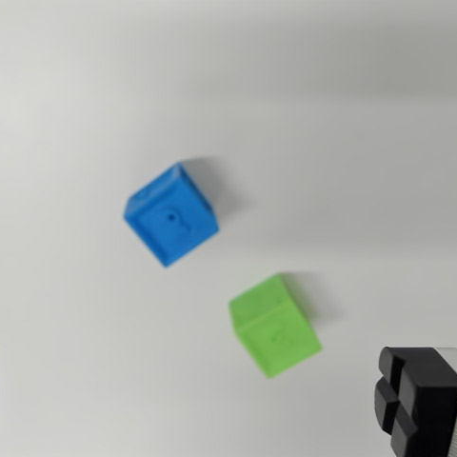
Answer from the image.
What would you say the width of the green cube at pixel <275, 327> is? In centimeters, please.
5.5 cm
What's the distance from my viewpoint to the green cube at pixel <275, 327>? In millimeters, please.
397 mm
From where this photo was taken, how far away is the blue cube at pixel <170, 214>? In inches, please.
14.3 in
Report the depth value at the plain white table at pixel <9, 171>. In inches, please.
15.6 in
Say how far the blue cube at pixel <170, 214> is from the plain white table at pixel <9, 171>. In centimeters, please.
14.3 cm
